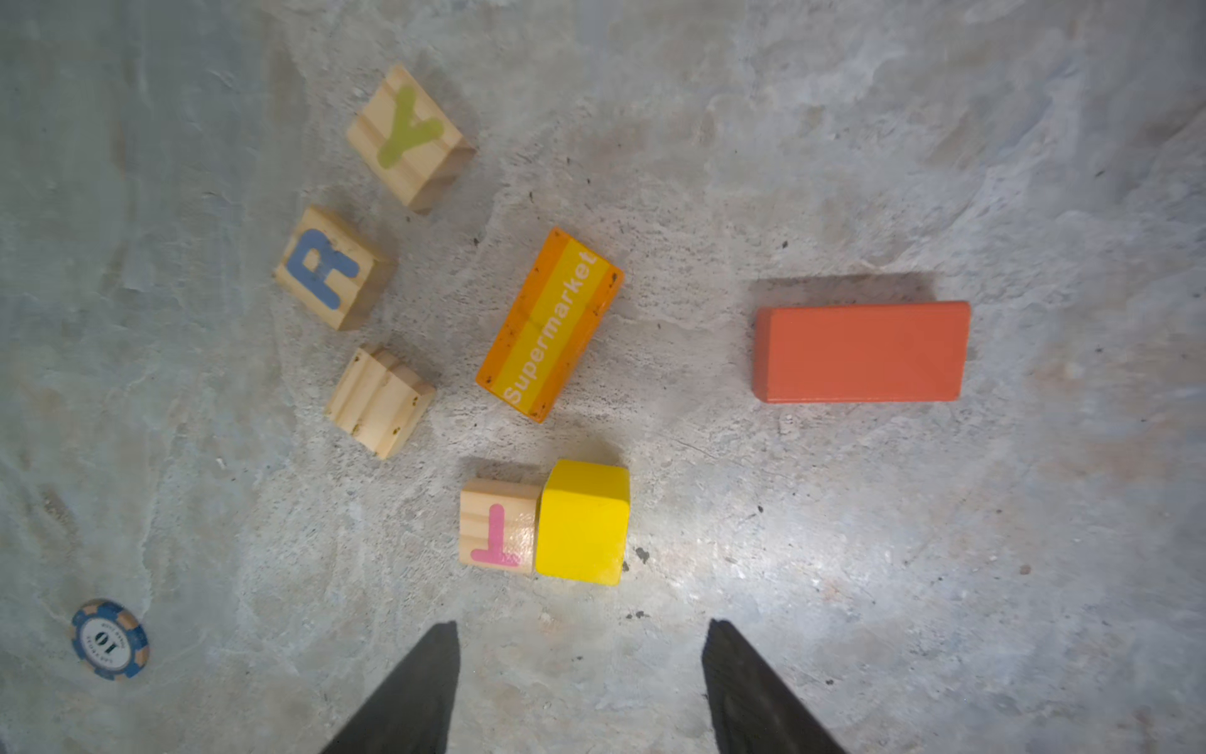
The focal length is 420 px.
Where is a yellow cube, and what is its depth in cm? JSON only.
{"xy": [584, 501], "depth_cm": 14.0}
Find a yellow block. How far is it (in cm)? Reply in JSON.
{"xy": [571, 286], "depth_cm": 14.3}
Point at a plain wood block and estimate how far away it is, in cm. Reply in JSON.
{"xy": [383, 396], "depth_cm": 15.8}
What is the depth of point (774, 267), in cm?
14.8
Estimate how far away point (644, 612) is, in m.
0.179
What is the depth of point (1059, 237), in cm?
13.7
